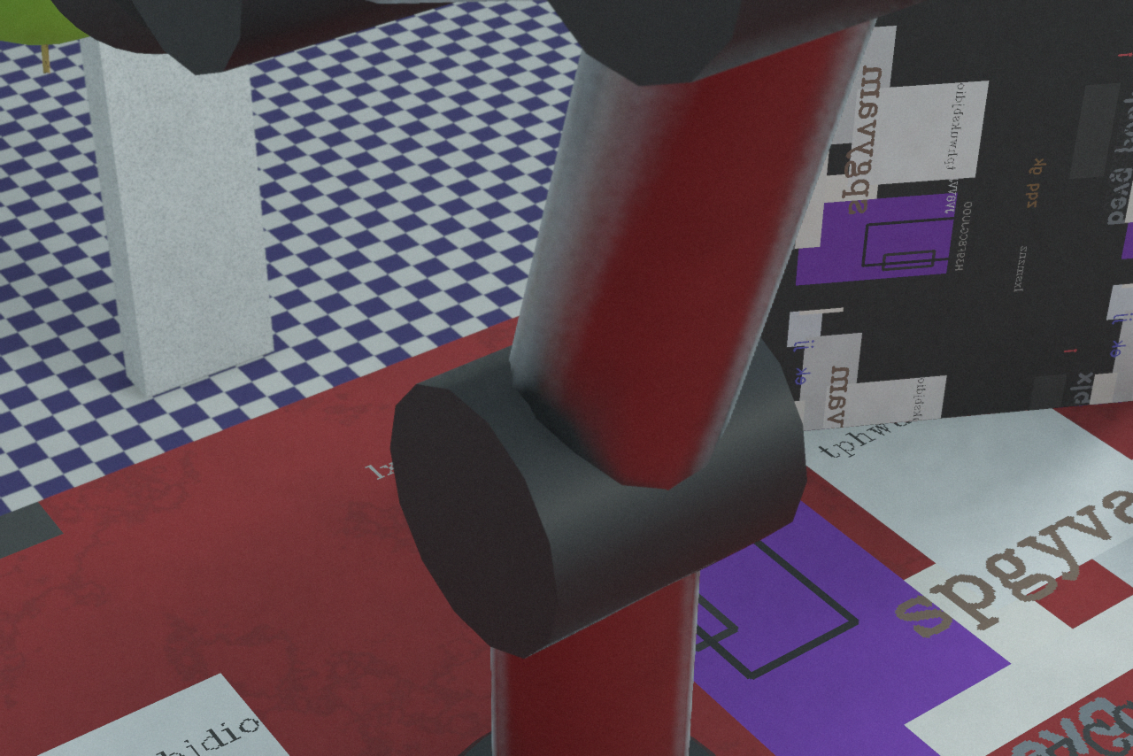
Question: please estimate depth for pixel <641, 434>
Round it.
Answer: 47 centimetres

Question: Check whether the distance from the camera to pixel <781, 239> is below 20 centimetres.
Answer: No

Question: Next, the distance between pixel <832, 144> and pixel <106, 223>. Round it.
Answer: 159 centimetres

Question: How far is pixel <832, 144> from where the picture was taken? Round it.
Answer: 74 centimetres

